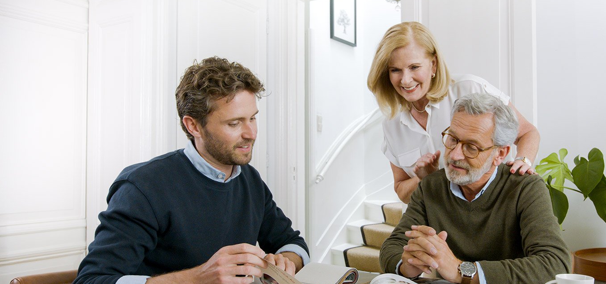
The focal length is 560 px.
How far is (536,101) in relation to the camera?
2794 millimetres

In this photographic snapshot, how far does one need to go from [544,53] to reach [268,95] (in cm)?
178

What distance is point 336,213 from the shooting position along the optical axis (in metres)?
4.65

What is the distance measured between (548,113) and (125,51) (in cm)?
230

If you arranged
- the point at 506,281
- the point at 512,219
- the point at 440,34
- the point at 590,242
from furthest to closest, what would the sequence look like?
the point at 440,34, the point at 590,242, the point at 512,219, the point at 506,281

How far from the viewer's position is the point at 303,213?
3.96 metres

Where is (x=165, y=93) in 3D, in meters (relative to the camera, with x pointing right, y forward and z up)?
(-0.76, 3.21, 0.27)

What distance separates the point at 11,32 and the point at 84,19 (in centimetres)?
45

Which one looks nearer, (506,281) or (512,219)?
(506,281)

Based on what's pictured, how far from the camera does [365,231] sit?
4.45 m

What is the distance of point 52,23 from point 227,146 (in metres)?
2.02

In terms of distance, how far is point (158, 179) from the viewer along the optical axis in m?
1.57

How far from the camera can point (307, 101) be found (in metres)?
4.16

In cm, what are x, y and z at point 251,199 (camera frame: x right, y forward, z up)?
(-16, 182, -18)

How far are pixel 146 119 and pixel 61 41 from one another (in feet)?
2.18

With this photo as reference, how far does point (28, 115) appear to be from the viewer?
3.08 metres

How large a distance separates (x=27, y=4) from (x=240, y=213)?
6.74 feet

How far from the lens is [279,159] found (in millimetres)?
3906

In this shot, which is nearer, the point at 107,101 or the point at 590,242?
the point at 590,242

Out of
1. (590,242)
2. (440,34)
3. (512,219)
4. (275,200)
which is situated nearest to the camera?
(512,219)

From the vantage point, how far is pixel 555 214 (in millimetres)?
2364

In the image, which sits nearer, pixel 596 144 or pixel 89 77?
pixel 596 144

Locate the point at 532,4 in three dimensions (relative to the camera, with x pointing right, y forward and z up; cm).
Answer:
(116, 273, 70)
